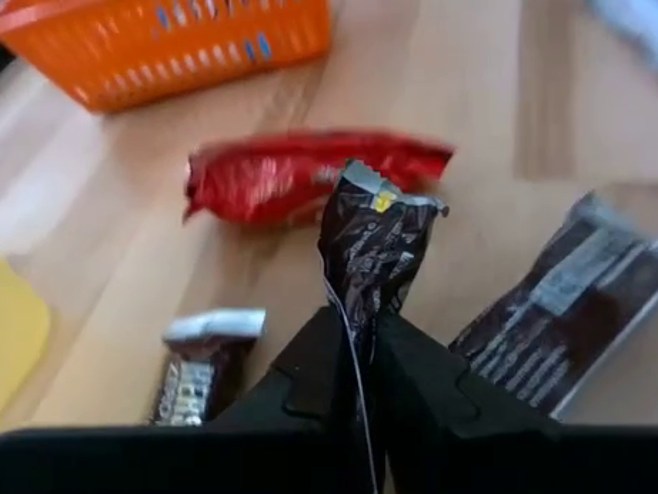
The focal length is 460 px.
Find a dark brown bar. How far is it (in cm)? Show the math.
Location: (371, 251)
Opposite edges: (319, 238), (411, 281)
Size in the image = sqrt((411 - 319)^2 + (281 - 238)^2) = 102 px
Physical size ≈ 2.4 cm
Distance = focal length * physical size / size in the image = 460 * 2.4 / 102 = 10.8 cm
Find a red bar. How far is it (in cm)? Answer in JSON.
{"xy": [309, 174], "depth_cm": 14.2}
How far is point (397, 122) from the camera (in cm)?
17.6
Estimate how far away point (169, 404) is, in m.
0.12
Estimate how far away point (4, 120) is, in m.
0.26
